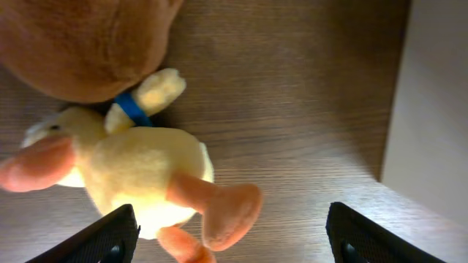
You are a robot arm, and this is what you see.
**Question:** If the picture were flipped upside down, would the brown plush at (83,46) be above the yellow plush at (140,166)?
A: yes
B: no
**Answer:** B

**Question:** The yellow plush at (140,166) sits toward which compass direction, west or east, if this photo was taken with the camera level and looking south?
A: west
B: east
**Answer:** B

